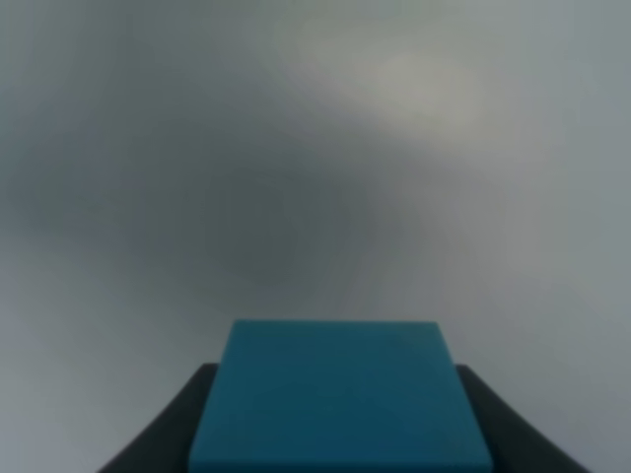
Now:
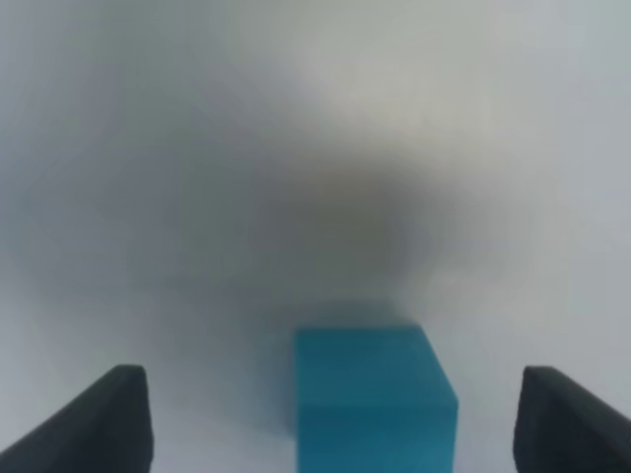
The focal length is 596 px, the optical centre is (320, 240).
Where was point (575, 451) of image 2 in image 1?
on the gripper
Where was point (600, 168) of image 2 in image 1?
out of view
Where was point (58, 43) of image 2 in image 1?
out of view
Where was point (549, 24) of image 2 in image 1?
out of view
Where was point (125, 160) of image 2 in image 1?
out of view
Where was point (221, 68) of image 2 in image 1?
out of view
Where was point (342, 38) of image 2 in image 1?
out of view
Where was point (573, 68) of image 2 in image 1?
out of view
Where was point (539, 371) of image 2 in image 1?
on the gripper
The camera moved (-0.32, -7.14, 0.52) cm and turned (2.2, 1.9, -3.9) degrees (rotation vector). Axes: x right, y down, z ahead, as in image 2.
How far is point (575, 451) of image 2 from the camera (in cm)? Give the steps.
In image 1: it moves with the camera, so can't triangulate
Depth by eye ≈ 9.8 cm
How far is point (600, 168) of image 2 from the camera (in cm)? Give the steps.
In image 1: out of view, so can't triangulate
Depth by eye ≈ 17.0 cm
